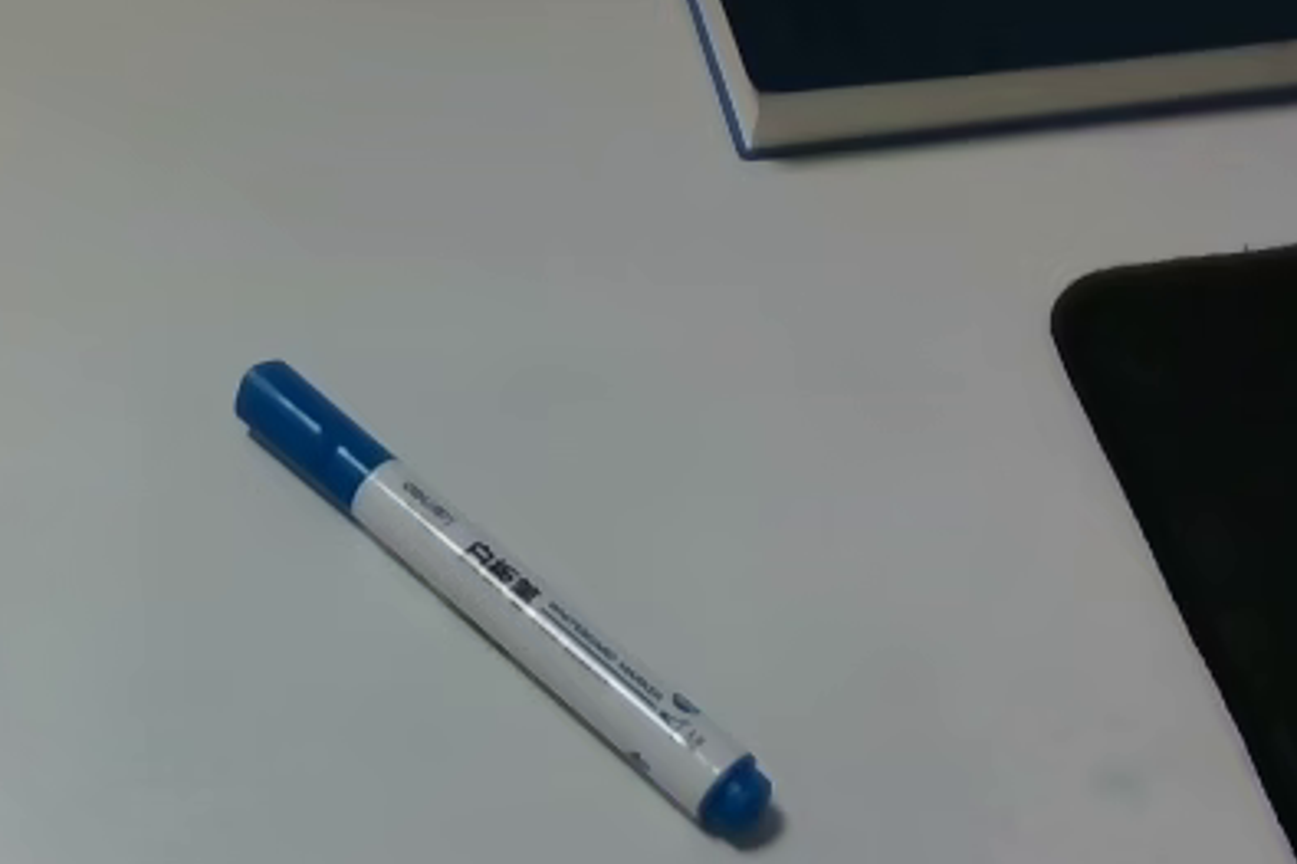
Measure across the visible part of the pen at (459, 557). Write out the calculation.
Physical size ≈ 13.7 cm
Opposite edges: (251, 376), (758, 819)
Size in pixels = √((758 − 251)² + (819 − 376)²) = 673 px
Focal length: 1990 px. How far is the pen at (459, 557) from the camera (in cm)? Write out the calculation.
Depth = focal length × physical size ÷ size in pixels = 1990 × 13.7 ÷ 673 = 40.5 cm
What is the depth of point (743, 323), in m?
0.44
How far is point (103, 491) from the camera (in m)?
0.41
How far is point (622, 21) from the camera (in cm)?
49.0
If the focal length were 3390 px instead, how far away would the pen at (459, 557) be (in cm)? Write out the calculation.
Depth = focal length × physical size ÷ size in pixels = 3390 × 13.7 ÷ 673 = 69.0 cm
